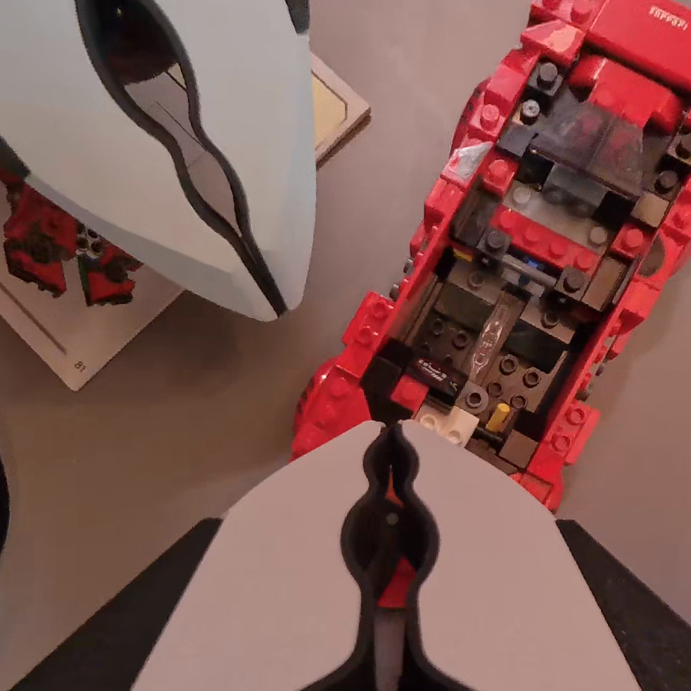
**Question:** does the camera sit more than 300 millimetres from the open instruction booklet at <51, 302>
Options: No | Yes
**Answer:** No

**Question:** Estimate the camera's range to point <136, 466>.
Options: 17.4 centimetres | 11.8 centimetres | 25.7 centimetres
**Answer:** 17.4 centimetres

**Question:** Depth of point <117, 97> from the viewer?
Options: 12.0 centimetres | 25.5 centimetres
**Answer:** 12.0 centimetres

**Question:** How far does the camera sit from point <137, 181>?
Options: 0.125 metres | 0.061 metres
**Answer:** 0.125 metres

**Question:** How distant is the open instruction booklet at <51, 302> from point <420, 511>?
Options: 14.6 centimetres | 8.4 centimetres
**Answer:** 14.6 centimetres

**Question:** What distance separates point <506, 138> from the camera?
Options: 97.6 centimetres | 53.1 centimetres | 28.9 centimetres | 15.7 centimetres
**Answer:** 15.7 centimetres

